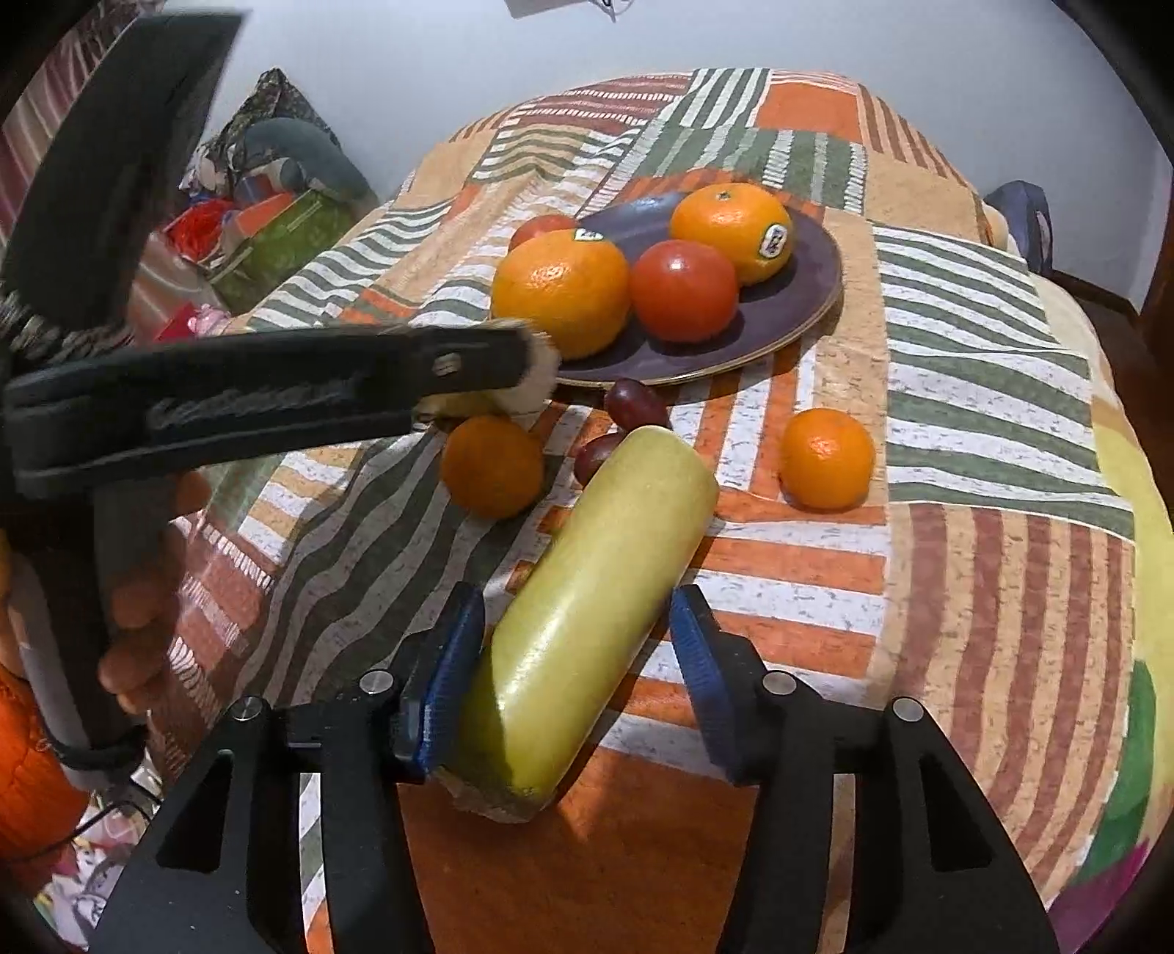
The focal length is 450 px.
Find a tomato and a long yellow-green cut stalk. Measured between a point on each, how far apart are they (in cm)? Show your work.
Tomato: pixel (682, 282), depth: about 14.9 cm
Long yellow-green cut stalk: pixel (569, 637), depth: about 9.3 cm
Difference across the image: about 11.3 cm
Depth difference = 14.9 - 9.3 = 5.6 cm
Straight-line distance = sqrt(difference across the image^2 + depth difference^2) = sqrt(11.3^2 + 5.6^2) = 12.6 cm
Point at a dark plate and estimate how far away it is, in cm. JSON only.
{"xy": [789, 303], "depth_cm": 16.0}
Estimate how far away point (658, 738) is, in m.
0.095
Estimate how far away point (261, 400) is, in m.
0.068
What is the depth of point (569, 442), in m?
0.164
